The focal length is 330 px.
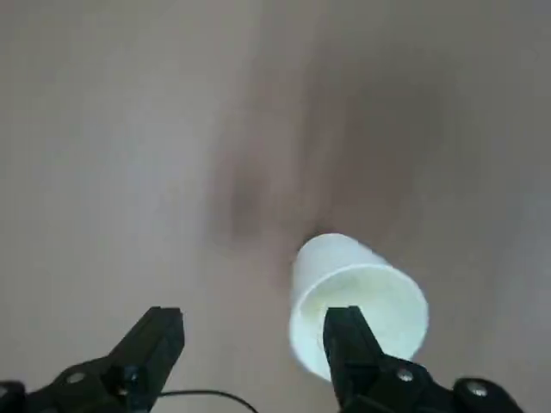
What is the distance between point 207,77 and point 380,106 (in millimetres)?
122

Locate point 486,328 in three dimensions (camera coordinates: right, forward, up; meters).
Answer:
(0.183, 0.290, -0.104)

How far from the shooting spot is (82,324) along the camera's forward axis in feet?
0.868

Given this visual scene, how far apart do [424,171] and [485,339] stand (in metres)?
0.167

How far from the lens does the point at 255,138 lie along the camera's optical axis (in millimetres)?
237

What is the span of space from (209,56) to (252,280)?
166mm

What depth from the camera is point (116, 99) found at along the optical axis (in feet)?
0.738

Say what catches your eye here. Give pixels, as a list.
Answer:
- white cup [378, 292]

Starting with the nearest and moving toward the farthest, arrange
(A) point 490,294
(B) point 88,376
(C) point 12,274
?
(B) point 88,376, (C) point 12,274, (A) point 490,294

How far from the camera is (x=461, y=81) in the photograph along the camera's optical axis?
23.6 cm

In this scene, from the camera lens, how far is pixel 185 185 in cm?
24.2

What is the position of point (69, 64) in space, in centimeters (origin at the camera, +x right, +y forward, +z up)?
(-13.8, 21.8, 9.6)

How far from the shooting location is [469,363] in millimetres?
298

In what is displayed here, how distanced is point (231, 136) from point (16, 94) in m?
0.144

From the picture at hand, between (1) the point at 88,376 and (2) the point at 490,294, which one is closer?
(1) the point at 88,376

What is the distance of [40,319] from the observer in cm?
26.1

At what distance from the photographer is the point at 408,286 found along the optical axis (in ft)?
0.614

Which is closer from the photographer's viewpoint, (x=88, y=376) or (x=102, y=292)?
(x=88, y=376)
